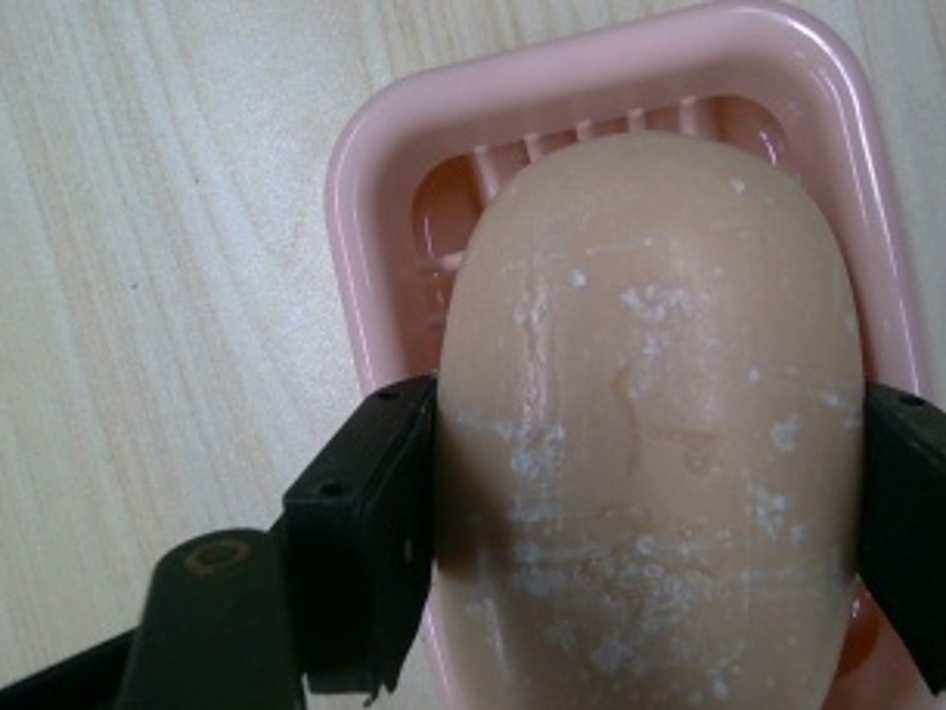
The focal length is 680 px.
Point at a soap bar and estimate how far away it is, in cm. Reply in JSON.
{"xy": [649, 454], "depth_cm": 6.8}
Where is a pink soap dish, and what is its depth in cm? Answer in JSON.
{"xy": [736, 72], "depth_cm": 9.5}
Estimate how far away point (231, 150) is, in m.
0.133
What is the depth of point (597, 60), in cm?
9.4
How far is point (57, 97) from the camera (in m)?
0.134
